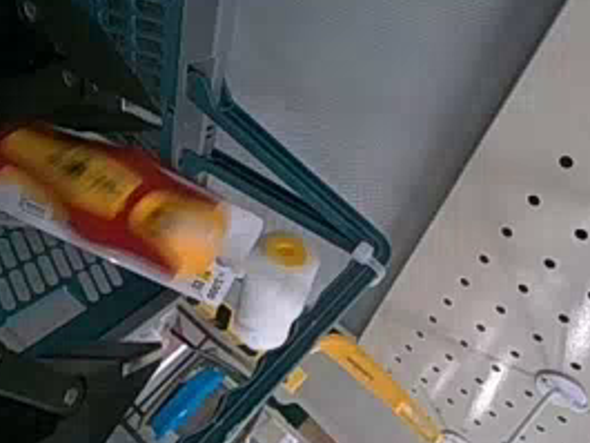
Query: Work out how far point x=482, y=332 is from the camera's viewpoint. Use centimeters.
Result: 32.1
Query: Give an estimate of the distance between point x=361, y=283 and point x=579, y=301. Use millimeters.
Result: 140
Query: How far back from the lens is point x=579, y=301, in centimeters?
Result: 24.8
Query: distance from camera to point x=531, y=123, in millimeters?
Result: 213
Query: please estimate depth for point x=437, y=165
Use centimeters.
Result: 30.2
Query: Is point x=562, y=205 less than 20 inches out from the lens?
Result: Yes
